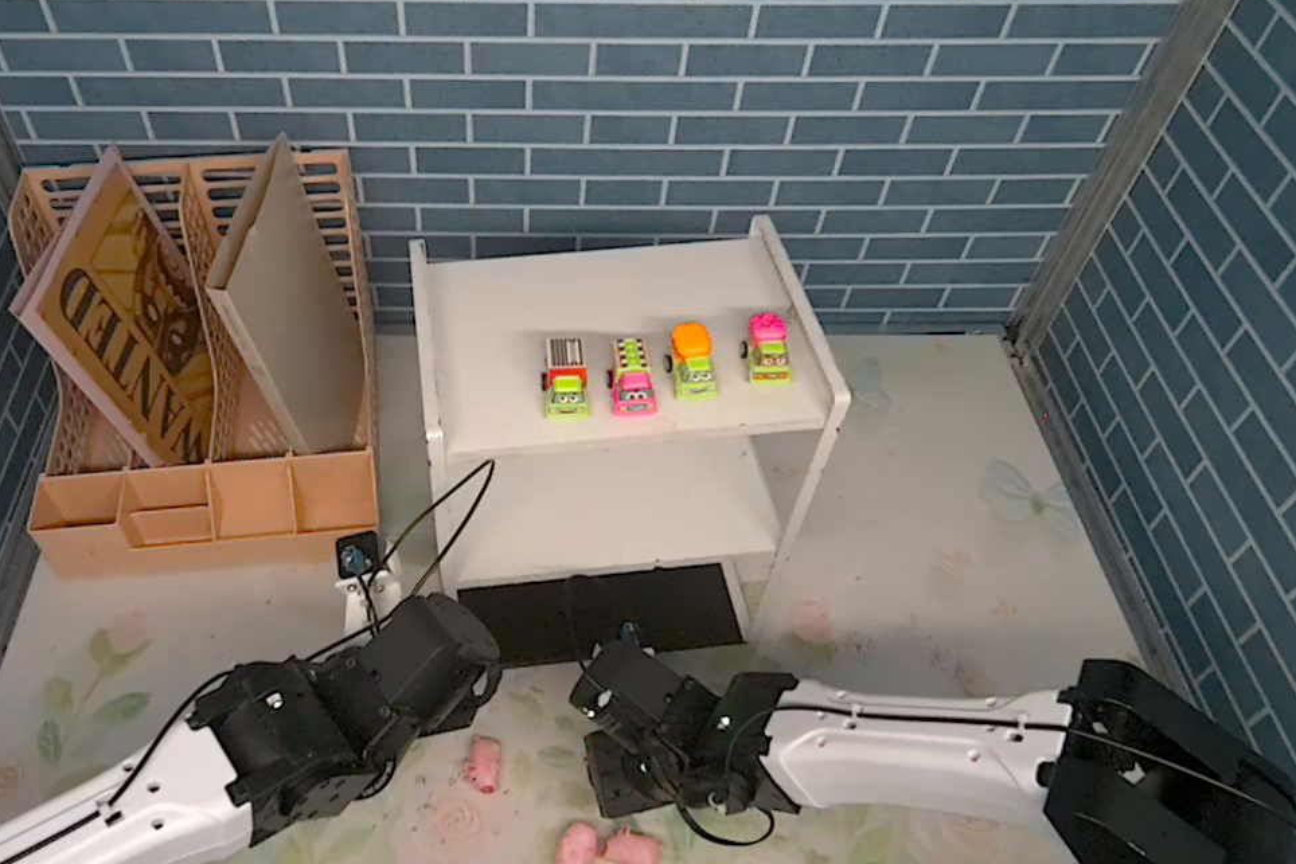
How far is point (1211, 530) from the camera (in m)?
0.954
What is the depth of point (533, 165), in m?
1.089
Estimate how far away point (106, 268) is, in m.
0.931
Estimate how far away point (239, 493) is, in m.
0.993
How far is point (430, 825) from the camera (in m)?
0.857
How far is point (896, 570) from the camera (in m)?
1.027
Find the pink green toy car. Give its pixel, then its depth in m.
(765, 346), 0.704 m
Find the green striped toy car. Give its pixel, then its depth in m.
(635, 394), 0.684 m
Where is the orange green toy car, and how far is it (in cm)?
(689, 362), 69.7 cm
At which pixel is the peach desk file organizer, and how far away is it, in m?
(205, 354), 1.044 m
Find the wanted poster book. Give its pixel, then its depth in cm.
(116, 293), 94.5 cm
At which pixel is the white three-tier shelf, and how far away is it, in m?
(628, 432), 0.690 m
